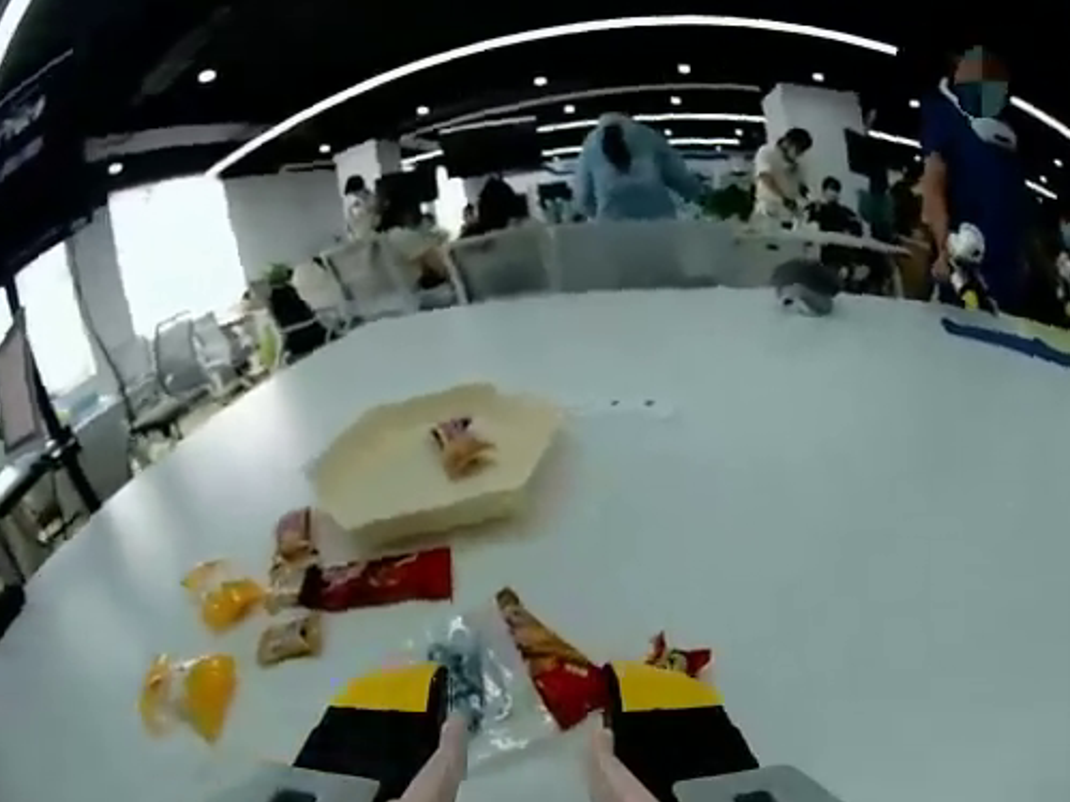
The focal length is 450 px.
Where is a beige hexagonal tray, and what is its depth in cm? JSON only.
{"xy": [382, 485], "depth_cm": 35.5}
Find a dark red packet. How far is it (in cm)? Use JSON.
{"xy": [421, 575], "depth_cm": 25.4}
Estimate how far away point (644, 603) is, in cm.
21.9
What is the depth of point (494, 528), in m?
0.295
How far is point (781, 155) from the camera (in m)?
2.697
